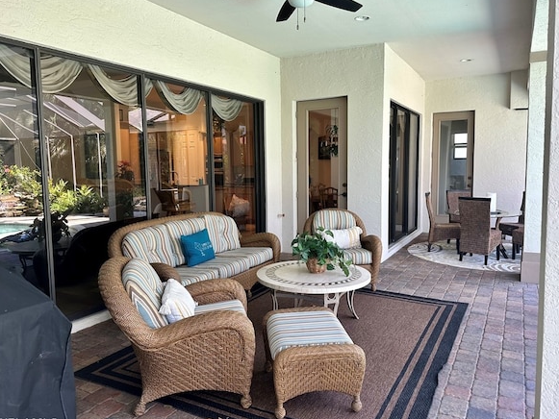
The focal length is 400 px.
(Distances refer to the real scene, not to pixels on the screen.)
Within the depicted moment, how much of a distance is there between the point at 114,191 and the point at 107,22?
1.57m

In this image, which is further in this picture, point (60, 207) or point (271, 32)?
point (271, 32)

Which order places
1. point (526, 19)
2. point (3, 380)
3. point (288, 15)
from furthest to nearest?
point (526, 19)
point (288, 15)
point (3, 380)

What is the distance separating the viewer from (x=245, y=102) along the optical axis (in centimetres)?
583

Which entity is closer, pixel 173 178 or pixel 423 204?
pixel 173 178

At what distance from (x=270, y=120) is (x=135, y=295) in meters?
4.33

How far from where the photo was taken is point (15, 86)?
312 centimetres

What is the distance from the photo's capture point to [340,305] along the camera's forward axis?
13.3ft

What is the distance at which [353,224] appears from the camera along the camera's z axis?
493 centimetres

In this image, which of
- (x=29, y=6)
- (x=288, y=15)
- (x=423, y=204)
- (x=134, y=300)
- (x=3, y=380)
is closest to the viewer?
(x=3, y=380)

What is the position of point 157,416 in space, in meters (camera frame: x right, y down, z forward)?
(-0.71, 1.20, 2.34)

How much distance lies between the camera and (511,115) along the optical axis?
7131 millimetres

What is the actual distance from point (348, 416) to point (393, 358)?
2.60 ft

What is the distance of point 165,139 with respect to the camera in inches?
180

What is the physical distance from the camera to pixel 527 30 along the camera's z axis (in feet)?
15.5

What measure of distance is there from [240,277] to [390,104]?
3.56 metres

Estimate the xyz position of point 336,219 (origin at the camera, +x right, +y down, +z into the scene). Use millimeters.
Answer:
(703, 124, 4883)

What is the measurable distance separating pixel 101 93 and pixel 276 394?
3152 mm

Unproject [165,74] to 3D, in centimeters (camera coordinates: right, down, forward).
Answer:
(-123, -145, 427)

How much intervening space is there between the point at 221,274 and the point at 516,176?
20.1ft

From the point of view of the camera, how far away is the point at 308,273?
344 cm

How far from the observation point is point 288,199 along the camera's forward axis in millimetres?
6434

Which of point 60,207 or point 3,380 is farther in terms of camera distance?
point 60,207
